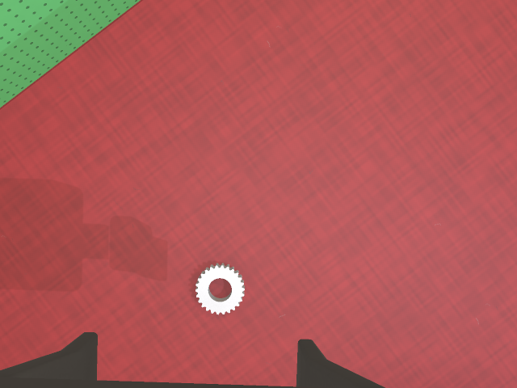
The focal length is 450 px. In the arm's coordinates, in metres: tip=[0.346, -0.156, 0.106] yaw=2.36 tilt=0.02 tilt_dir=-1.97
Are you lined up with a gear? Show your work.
Gear: at (216, 301)
Spot straight below the gripper: (214, 291)
Error right in the image ≈ 0.003 m
Error up in the image ≈ -0.004 m
Image right, in the arm's axes = (cos(yaw), sin(yaw)) = (cos(2.36), sin(2.36)) = (-0.710, 0.704)
Image up, in the arm's axes = (-sin(yaw), cos(yaw)) = (-0.704, -0.710)
Move = error right · image right + error up · image up = 0.003 · (-0.710, 0.704) + (-0.004) · (-0.704, -0.710) = (0.001, 0.005) m
New position = tip + move = (0.346, -0.156) + (0.001, 0.005) = (0.347, -0.151) m
Length of the move = √(0.001² + 0.005²) = 0.005 m
Lined up (within 0.02 m)? 0.005 < 0.02, so yes
